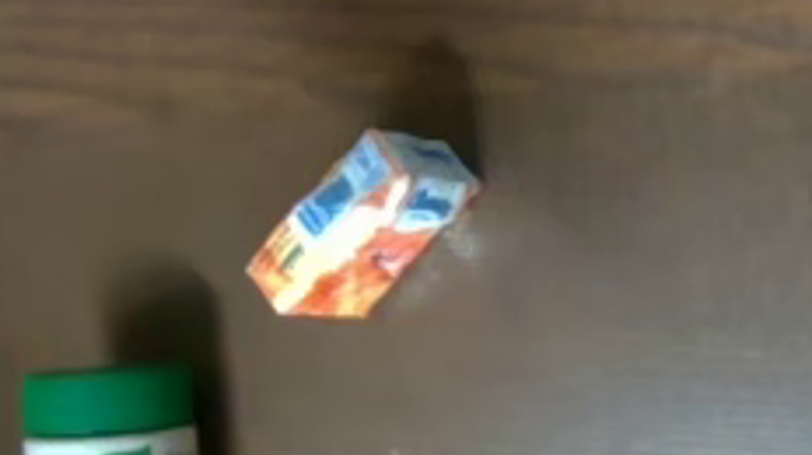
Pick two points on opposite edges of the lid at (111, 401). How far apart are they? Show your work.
Real size ≈ 6.4 cm
Opposite edges: (21, 407), (189, 397)
Size in the image = √((189 − 21)² + (407 − 397)²) = 168 px
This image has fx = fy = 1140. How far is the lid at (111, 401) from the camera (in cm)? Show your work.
Depth = focal length × real size ÷ size in the image = 1140 × 6.4 ÷ 168 = 43.4 cm
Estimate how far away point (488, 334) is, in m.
0.43
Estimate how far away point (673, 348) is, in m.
0.41
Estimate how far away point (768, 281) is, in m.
0.39
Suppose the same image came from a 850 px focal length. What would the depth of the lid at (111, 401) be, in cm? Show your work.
Depth = focal length × real size ÷ size in the image = 850 × 6.4 ÷ 168 = 32.4 cm
